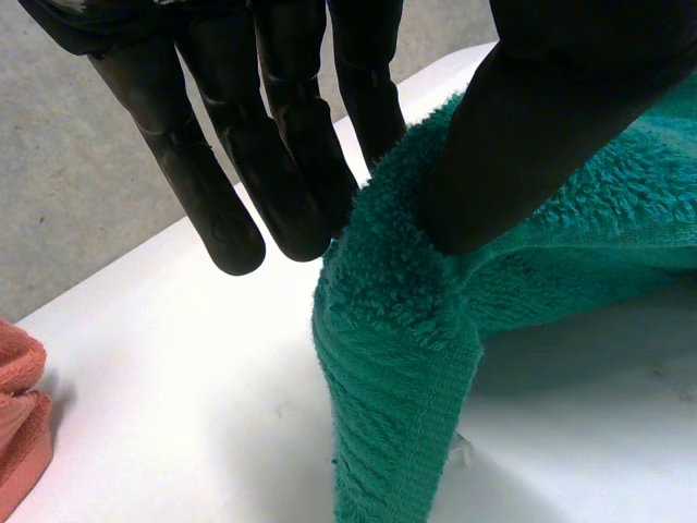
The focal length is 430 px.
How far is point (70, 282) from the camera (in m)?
0.62
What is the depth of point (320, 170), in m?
0.14
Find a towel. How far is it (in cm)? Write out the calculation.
Location: (25, 408)
Edges: (26, 333), (26, 495)
Apparent span = 495 - 333 = 162 px
True span: about 10.4 cm
Distance = focal length * true span / apparent span = 430 * 10.4 / 162 = 27.6 cm
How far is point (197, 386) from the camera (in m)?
0.30
